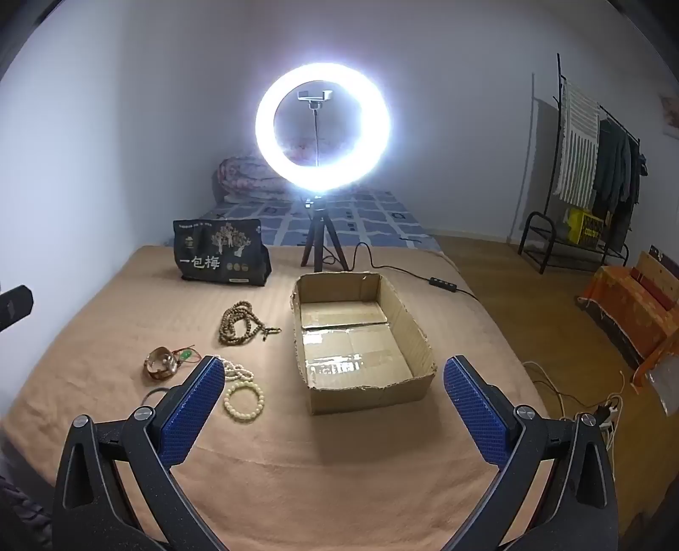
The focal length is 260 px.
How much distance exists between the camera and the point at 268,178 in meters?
1.18

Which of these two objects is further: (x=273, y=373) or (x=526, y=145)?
(x=526, y=145)

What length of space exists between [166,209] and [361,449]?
984 millimetres

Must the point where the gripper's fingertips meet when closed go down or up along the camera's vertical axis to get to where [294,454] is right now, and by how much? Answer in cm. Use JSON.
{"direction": "down", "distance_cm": 16.3}

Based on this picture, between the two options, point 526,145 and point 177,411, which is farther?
point 526,145

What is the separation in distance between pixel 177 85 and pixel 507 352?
1337 millimetres

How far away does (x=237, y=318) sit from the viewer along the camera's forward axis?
45.5 cm

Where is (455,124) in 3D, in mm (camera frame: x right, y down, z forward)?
(837, -1086, 1419)

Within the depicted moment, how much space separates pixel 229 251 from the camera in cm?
53.4

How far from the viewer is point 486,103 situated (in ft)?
4.27

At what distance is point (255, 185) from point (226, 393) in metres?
1.11

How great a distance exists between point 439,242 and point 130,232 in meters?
1.79

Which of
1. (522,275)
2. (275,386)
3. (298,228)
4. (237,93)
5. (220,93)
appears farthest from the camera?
(522,275)

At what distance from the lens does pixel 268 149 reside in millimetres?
464

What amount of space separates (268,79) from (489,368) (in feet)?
5.83

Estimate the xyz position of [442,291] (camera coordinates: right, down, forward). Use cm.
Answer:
(24.9, 2.3, 56.9)

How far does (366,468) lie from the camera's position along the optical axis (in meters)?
0.24

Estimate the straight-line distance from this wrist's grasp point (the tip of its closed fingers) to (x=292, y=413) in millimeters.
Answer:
223

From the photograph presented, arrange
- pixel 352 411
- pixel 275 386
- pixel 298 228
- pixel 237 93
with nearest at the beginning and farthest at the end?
1. pixel 352 411
2. pixel 275 386
3. pixel 298 228
4. pixel 237 93

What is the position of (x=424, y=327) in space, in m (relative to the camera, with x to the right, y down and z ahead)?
(0.165, 0.085, 0.458)

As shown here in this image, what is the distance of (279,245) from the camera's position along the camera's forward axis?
781mm

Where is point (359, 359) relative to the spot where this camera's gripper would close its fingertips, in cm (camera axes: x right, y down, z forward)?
(3.7, 8.2, 25.3)

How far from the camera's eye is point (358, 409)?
11.98 inches

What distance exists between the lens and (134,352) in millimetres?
349

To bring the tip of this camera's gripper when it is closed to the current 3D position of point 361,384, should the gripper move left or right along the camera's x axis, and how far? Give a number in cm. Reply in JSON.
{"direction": "right", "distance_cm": 3.6}

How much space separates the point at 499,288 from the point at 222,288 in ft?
4.44

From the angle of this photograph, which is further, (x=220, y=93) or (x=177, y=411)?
(x=220, y=93)
